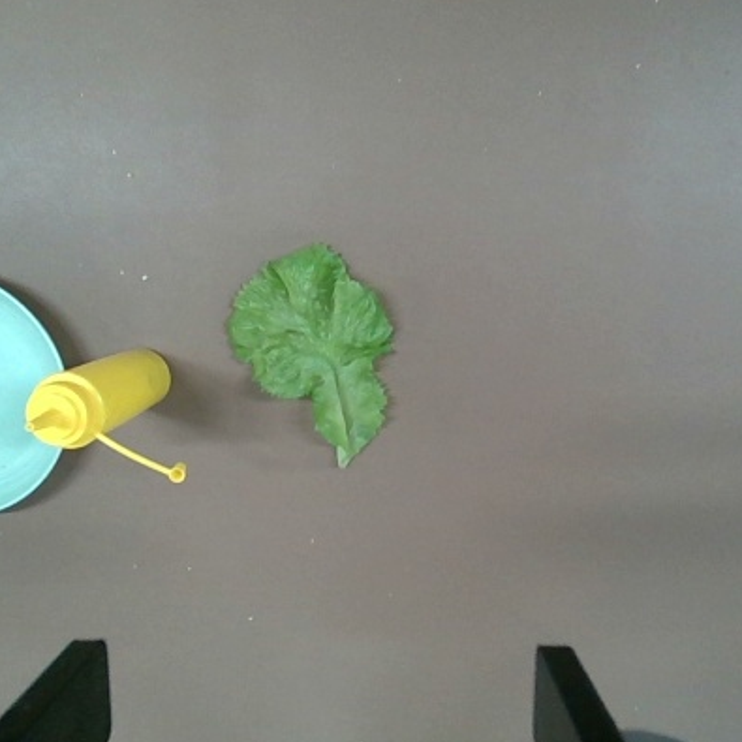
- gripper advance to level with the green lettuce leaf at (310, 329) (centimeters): 40.2
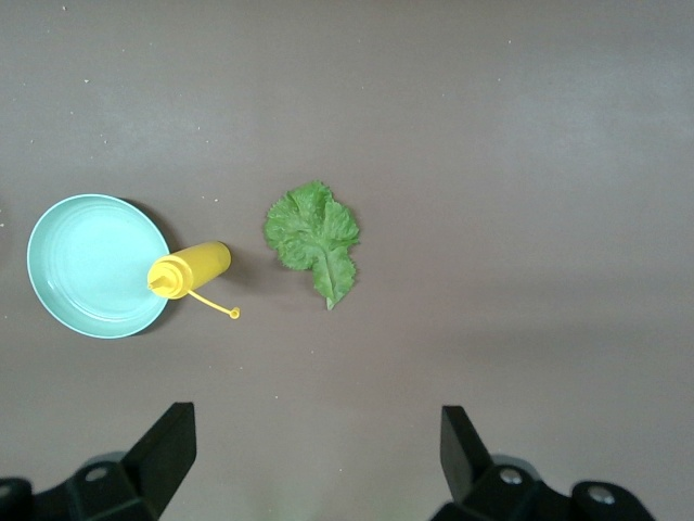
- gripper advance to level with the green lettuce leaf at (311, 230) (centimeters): 40.4
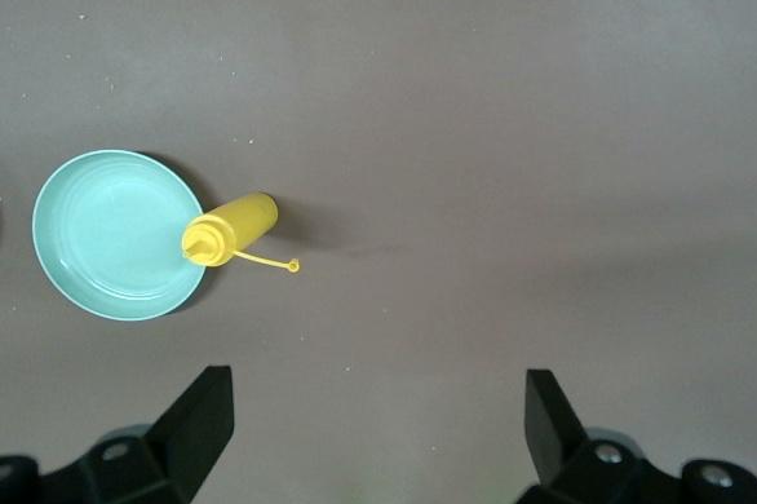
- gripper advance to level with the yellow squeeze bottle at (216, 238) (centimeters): 26.6
